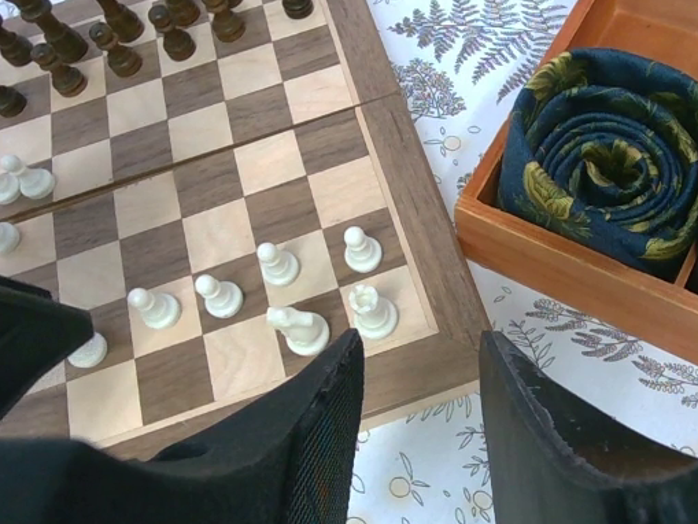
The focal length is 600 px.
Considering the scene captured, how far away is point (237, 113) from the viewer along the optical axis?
12.06 inches

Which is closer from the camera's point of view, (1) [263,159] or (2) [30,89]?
(1) [263,159]

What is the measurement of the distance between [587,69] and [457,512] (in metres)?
0.189

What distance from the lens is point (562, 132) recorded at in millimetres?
243

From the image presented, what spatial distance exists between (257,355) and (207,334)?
0.083 ft

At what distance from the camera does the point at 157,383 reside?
0.256m

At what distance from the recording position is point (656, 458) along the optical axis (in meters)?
0.068

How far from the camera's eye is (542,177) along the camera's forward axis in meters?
0.202

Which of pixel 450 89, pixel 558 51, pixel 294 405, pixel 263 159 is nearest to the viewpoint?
pixel 294 405

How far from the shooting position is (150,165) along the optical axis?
0.304 metres

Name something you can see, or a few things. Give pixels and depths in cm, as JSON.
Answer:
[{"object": "orange compartment box", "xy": [660, 307], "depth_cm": 20.5}]

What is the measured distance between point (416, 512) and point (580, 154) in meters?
0.162

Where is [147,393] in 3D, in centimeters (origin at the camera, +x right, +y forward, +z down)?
(-8.2, 25.6, 5.4)

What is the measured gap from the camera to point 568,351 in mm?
246

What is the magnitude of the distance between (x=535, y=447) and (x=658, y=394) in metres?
0.190

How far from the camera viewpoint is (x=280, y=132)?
0.974ft

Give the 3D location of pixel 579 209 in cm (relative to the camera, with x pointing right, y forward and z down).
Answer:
(7.8, 19.4, -1.8)
